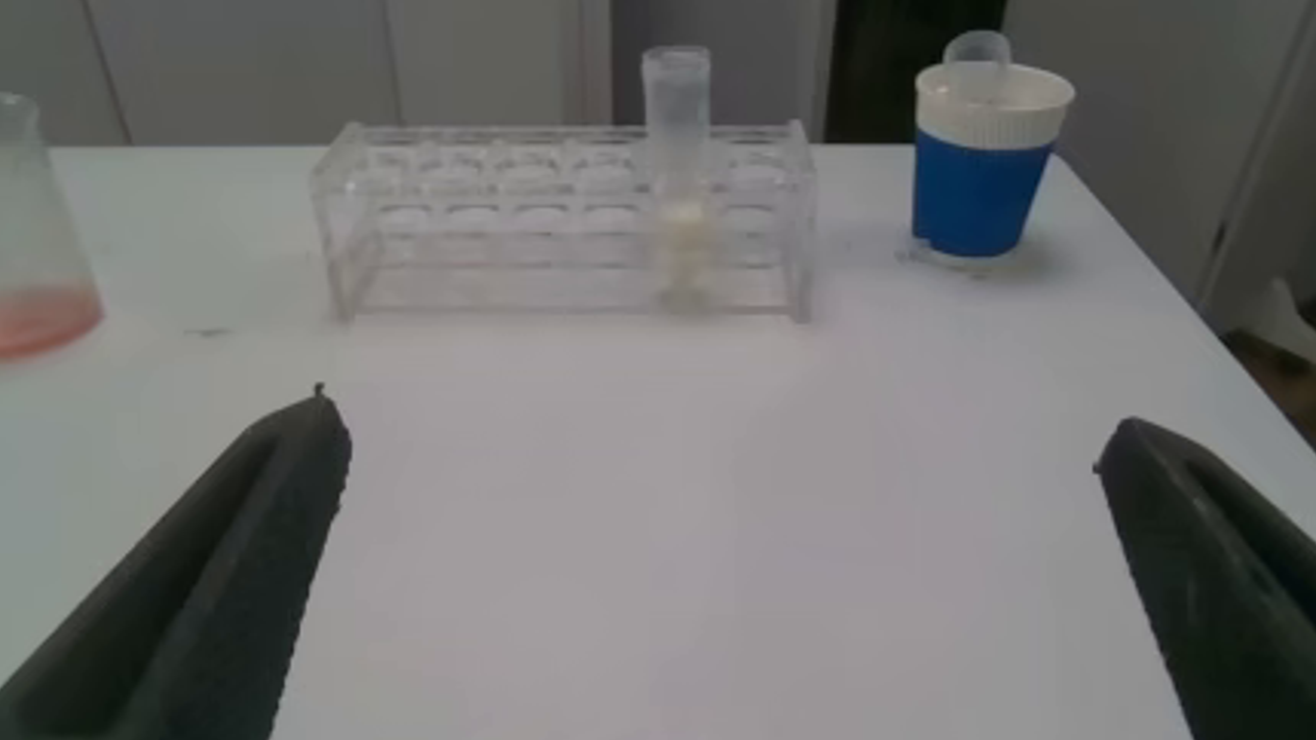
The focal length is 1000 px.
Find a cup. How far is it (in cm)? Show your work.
Position in the image: (993, 105)
Opposite edges: (916, 124), (1042, 172)
Size in pixels = sqrt((1042 - 916)^2 + (172 - 124)^2) = 135 px
Real size: about 6.8 cm
Distance from the camera = focal length * real size / size in pixels = 1000 * 6.8 / 135 = 50.4 cm
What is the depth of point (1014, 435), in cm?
41.7
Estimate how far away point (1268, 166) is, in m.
1.50
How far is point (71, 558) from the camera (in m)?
0.37
